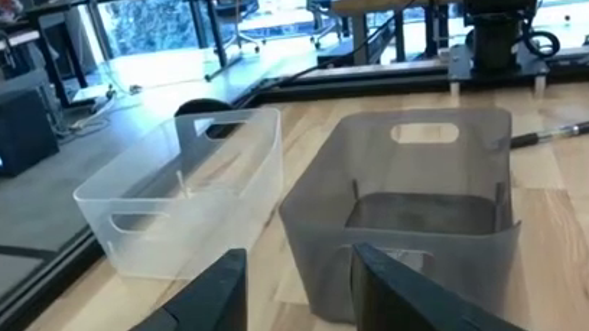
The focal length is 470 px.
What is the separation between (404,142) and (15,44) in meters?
3.65

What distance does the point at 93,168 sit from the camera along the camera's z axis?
2.92m

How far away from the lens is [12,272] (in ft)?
6.21

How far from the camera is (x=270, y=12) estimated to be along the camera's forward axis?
3.54m

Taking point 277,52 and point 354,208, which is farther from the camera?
point 277,52

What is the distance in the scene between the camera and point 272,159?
17.78 inches

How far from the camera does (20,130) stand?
302.9 cm

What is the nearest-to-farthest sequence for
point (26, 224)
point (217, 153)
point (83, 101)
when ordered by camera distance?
1. point (217, 153)
2. point (26, 224)
3. point (83, 101)

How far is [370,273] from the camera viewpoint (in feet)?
0.30

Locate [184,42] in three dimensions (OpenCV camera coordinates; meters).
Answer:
(-1.005, -1.107, 4.198)

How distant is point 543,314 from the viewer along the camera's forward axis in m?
0.30

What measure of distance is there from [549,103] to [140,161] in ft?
1.65

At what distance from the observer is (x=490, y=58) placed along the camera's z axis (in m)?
0.69

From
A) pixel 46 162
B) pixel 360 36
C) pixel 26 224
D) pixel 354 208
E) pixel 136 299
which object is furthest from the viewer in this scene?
pixel 46 162

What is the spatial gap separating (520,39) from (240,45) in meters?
3.25

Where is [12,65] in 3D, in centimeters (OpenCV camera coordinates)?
(-214.7, -76.1, 339.1)

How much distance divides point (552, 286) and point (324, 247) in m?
0.16

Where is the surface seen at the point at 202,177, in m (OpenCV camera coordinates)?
(-0.109, 0.014, 0.545)

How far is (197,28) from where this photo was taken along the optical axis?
4.10 meters

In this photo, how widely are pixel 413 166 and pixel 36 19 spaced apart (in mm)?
3891

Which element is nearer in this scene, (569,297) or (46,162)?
(569,297)

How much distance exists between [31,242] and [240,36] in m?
2.22

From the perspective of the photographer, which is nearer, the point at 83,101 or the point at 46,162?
the point at 46,162
